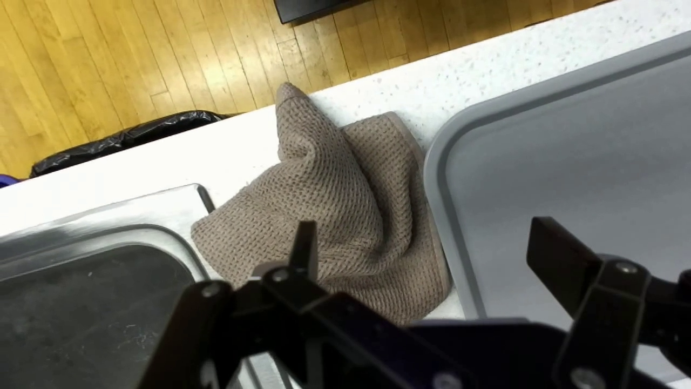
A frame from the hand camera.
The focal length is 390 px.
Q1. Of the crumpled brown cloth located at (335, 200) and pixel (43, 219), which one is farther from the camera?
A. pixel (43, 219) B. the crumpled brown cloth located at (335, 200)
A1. A

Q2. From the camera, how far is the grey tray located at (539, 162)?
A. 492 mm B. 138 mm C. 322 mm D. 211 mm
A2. C

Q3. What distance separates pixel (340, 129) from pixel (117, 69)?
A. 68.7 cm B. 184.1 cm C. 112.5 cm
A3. C

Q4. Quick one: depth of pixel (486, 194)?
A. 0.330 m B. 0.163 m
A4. A

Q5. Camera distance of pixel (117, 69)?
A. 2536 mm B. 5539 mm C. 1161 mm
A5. C

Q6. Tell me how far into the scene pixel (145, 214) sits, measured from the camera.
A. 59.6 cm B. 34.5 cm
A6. B

